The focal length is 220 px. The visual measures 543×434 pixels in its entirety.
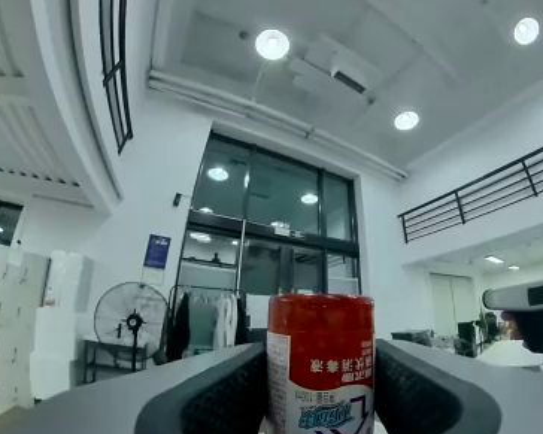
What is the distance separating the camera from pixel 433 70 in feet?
12.332

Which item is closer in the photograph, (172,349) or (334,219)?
(172,349)

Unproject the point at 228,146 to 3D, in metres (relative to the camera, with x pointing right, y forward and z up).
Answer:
(-0.910, 4.739, 1.471)

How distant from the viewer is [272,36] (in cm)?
320.5

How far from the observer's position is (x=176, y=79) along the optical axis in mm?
3753

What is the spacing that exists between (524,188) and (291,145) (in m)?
4.923

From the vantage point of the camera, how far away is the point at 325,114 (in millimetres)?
5404

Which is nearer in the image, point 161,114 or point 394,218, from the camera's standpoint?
point 161,114

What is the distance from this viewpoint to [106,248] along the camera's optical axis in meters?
2.877

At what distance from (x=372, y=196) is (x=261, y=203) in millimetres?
2896

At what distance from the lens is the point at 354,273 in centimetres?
481.1

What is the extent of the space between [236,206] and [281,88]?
292.9 cm

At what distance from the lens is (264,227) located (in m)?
4.249

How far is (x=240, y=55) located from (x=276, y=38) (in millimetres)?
1367

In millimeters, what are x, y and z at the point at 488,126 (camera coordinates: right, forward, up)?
(4977, 3680, 2328)

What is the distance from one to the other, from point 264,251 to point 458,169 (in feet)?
16.126

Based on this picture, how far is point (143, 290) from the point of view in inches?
93.09

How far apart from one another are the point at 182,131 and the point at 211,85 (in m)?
1.413

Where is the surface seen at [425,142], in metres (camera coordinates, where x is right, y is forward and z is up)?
(4.258, 5.322, 2.222)

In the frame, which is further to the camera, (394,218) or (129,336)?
(394,218)

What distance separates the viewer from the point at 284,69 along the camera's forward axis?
4.445 metres
